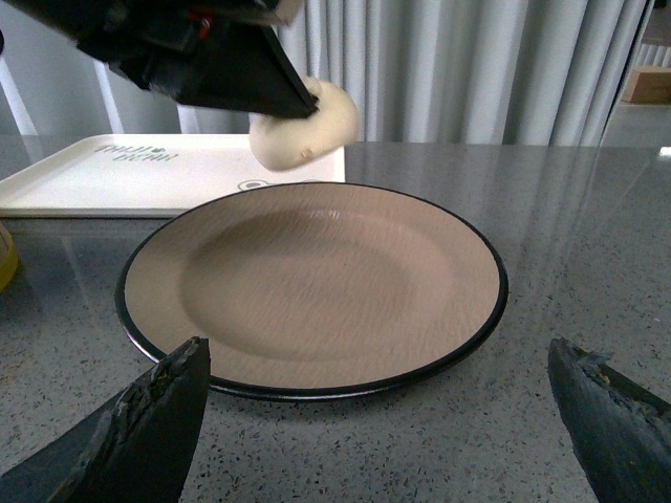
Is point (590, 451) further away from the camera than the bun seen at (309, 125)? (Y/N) N
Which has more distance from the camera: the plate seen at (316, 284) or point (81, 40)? The plate seen at (316, 284)
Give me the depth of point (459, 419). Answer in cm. 20.6 centimetres
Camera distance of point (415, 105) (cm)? 63.3 centimetres
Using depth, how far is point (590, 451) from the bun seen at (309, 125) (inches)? 8.3 inches
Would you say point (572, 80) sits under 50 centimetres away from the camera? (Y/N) N
